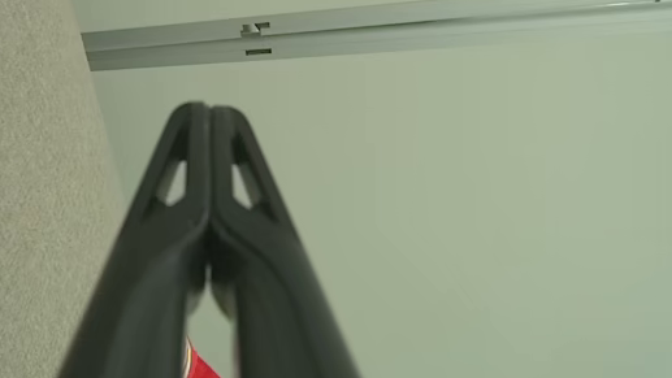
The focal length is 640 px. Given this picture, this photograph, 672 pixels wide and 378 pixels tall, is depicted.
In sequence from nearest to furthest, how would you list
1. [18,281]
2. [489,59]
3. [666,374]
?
[18,281], [489,59], [666,374]

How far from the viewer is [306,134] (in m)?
0.89

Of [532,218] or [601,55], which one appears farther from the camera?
[532,218]

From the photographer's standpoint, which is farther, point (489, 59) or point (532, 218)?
point (532, 218)

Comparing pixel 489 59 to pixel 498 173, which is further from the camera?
pixel 498 173

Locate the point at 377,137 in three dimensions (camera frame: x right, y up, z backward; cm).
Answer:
(5.4, 7.3, -90.2)

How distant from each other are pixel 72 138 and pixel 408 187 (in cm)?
65.7

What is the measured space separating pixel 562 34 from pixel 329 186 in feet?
1.17

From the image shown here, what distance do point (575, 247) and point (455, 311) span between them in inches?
8.18

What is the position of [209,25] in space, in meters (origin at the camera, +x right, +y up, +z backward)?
(-0.152, 0.202, -0.762)

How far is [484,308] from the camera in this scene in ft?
3.73

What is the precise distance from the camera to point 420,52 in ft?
2.71

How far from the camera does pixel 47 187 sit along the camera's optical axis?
0.32 m

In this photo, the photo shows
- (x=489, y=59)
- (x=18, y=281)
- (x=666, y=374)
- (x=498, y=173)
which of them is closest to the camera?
(x=18, y=281)

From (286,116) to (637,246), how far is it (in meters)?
0.56

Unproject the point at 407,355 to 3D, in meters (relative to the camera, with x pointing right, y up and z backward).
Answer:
(0.114, -0.281, -1.201)

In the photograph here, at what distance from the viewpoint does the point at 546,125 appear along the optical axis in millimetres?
915

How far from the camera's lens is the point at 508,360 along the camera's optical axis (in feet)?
4.01

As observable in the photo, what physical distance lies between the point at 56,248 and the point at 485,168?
0.72 metres

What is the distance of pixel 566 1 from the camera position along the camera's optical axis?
80.2cm

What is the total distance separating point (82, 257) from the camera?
0.37 meters

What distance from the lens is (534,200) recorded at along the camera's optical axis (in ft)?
3.27

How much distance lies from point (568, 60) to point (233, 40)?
16.39 inches
